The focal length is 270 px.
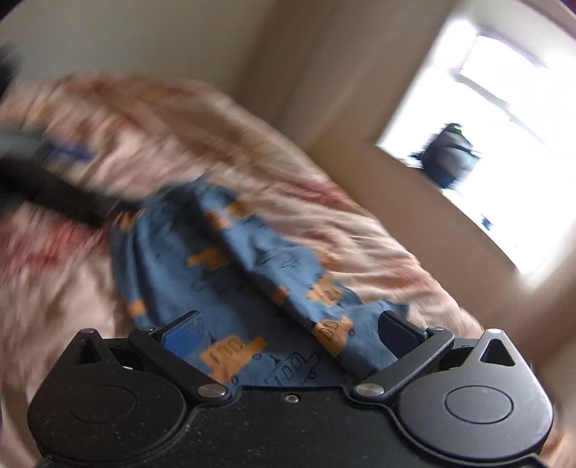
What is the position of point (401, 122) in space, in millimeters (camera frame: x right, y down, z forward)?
(746, -869, 1595)

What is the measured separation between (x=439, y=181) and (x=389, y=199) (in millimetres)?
371

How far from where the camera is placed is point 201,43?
1.60 metres

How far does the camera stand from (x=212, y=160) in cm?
54.3

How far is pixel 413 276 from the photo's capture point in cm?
52.9

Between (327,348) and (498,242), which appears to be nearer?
(327,348)

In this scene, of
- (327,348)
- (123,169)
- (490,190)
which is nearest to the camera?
(327,348)

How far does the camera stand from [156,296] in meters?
0.28

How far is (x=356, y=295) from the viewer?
0.42m

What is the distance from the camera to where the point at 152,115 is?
21.96 inches

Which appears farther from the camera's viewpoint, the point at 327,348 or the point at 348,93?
the point at 348,93

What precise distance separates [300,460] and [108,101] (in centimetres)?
86.8

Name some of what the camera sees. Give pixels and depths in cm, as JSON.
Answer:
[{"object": "pants", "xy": [234, 266], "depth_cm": 36.5}]

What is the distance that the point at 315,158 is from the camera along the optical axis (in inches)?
76.33

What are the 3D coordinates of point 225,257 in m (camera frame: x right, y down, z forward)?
(-0.095, 0.012, 0.370)

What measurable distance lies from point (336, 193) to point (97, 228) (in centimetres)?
50.6

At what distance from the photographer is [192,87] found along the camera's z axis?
0.66 m

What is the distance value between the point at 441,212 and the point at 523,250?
0.89 m
